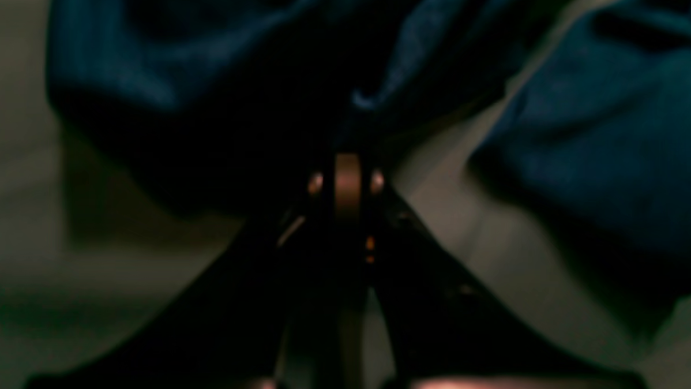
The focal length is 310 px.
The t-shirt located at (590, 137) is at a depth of 127 millimetres.
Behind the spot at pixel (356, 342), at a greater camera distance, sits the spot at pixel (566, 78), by 26 millimetres.
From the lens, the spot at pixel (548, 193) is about 123 millimetres away.
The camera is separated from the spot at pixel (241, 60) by 102 millimetres.
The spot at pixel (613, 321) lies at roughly 125 millimetres from the camera.
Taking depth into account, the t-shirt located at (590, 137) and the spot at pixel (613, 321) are 75 millimetres apart.
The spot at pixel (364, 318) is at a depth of 108 millimetres.
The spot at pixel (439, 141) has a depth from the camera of 124 millimetres.
